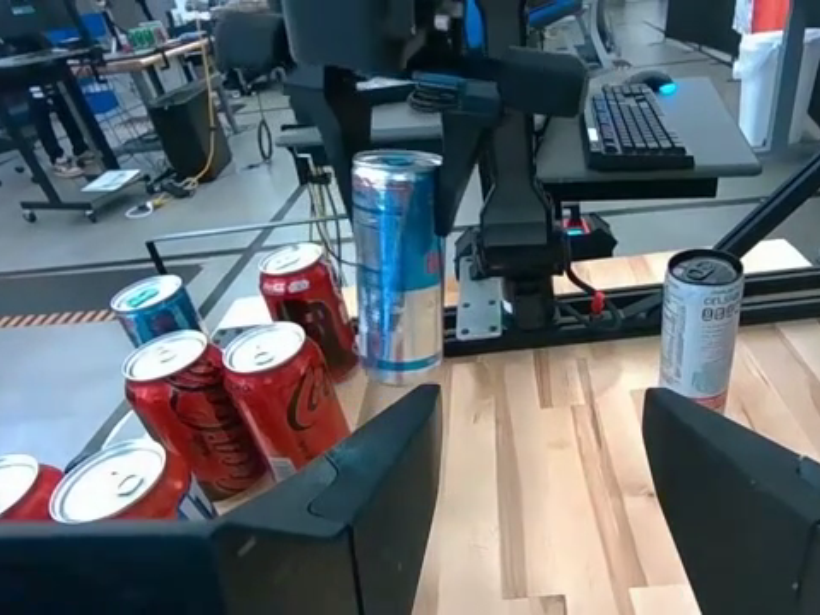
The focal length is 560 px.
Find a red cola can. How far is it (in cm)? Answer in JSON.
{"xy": [178, 398], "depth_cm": 36.1}
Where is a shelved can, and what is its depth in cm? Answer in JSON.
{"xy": [0, 492], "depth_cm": 28.6}
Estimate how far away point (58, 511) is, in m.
0.269
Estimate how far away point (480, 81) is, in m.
0.268
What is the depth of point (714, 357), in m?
0.428
